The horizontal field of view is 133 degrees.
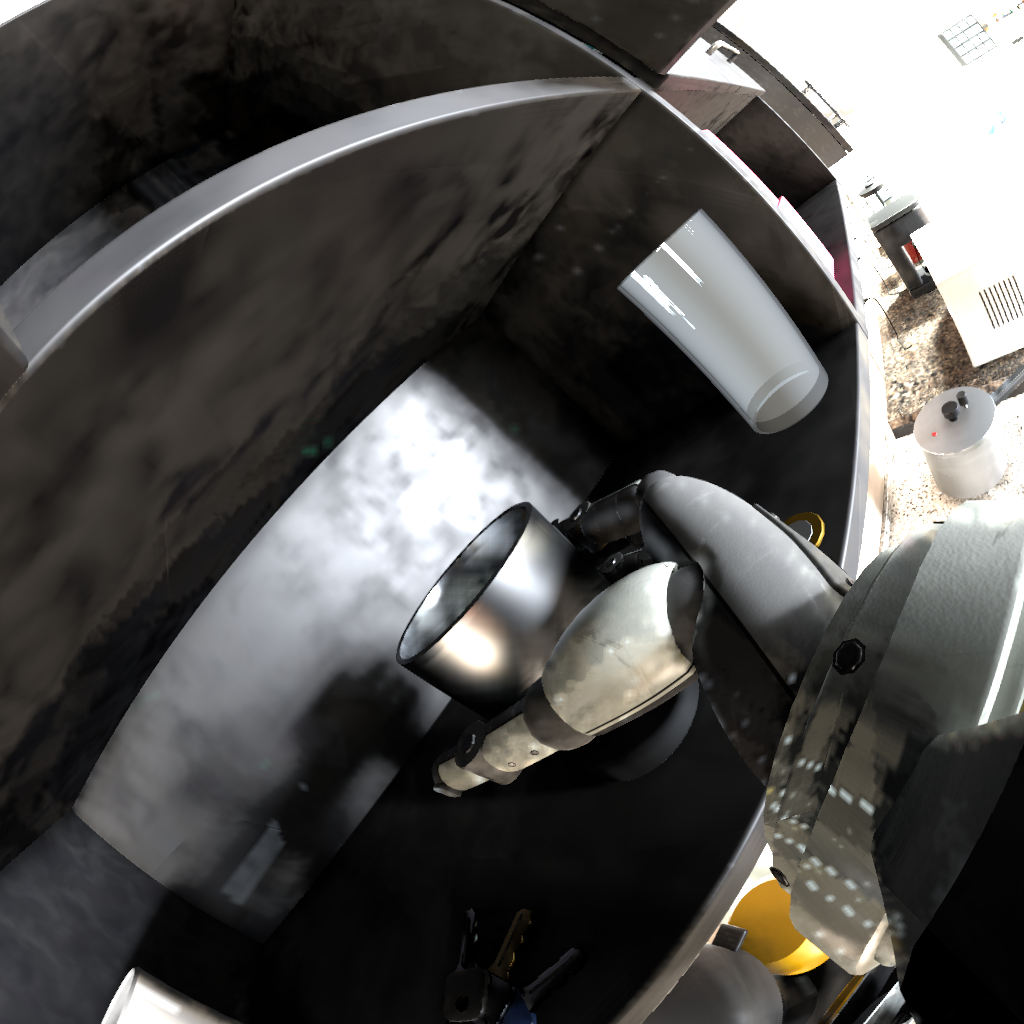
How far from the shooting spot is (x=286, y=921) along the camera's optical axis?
0.681ft

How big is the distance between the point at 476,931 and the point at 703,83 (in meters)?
0.515

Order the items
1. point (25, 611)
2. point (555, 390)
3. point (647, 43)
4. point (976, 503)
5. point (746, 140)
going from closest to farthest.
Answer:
1. point (976, 503)
2. point (25, 611)
3. point (647, 43)
4. point (555, 390)
5. point (746, 140)

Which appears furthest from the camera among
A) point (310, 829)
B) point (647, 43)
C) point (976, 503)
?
point (310, 829)

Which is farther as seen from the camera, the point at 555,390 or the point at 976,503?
the point at 555,390

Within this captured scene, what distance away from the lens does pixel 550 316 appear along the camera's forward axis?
35.2 centimetres

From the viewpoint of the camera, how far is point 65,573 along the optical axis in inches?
3.32

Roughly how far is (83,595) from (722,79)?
0.561 m

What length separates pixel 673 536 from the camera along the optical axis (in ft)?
0.281

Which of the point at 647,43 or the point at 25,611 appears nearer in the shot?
the point at 25,611

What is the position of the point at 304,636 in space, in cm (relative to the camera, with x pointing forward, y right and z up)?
(28.1, -14.7, -8.8)

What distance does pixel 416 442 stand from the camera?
1.132 ft

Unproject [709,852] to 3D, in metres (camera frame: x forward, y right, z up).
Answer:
(0.088, 0.055, -0.094)

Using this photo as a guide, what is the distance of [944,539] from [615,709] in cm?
6.3

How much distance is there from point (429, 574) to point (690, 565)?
271mm

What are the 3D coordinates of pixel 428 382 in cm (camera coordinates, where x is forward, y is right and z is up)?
(36.0, -7.1, 11.0)

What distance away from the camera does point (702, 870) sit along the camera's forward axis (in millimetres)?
85

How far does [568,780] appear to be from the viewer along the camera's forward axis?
15.7 cm

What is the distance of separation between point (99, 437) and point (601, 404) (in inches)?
15.17

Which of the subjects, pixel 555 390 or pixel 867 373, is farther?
pixel 555 390

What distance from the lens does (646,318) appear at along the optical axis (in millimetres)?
300

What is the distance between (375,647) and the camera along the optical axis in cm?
30.0

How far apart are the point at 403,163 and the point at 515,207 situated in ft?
0.443
